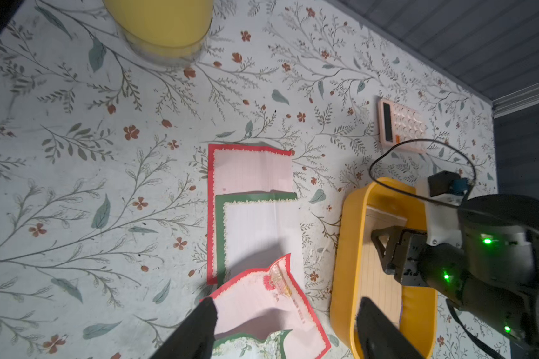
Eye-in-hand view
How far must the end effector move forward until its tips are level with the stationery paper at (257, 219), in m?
The stationery paper at (257, 219) is 0.179 metres ahead.
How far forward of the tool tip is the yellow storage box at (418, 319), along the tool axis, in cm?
Approx. 14.8 centimetres.
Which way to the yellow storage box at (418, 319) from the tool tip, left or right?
The yellow storage box at (418, 319)? right.
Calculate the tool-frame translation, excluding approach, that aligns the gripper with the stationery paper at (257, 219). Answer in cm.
Aligning the claw with the stationery paper at (257, 219) in the end effector's frame takes 3.8 centimetres to the left and 8.0 centimetres down.
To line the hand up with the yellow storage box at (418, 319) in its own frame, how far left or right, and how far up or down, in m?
Shift 0.208 metres to the right and 0.237 metres down.
